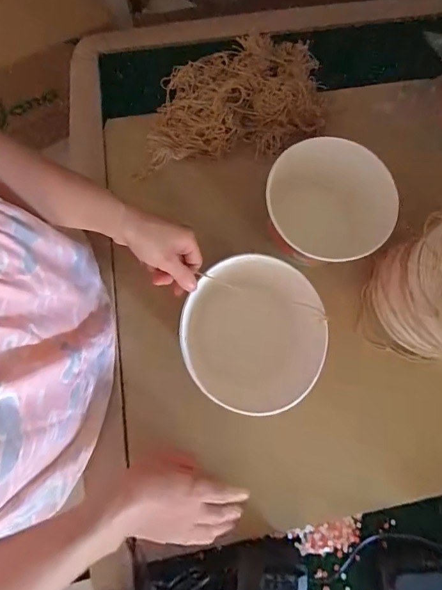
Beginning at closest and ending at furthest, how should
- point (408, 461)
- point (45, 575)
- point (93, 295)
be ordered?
point (45, 575), point (93, 295), point (408, 461)

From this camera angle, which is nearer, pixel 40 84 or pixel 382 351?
pixel 382 351

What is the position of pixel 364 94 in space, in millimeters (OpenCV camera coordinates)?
(240, -342, 619)

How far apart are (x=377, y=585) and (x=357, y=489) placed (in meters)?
0.097

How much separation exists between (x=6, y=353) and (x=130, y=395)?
305mm

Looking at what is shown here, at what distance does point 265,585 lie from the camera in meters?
0.576

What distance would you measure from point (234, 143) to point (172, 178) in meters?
0.113

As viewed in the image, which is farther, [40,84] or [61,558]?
[40,84]

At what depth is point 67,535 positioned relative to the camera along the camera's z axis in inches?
17.42

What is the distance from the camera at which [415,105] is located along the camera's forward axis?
58.0 cm

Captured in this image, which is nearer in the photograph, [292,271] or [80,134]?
[292,271]

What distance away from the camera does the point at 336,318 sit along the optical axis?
0.636 meters

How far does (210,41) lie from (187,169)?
0.259 m

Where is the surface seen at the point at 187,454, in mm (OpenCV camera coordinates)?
(-42, 174, 606)

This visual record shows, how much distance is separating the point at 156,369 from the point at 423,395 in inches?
14.02

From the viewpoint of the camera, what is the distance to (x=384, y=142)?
2.168 ft

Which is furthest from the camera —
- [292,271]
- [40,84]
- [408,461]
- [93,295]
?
[40,84]

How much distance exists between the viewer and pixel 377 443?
609 mm

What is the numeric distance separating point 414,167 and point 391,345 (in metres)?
0.303

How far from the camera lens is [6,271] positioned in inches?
12.21

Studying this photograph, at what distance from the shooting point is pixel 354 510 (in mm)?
608

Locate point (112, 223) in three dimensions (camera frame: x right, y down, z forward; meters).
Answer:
(-0.110, -0.084, 0.418)

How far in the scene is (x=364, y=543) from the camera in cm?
61.5
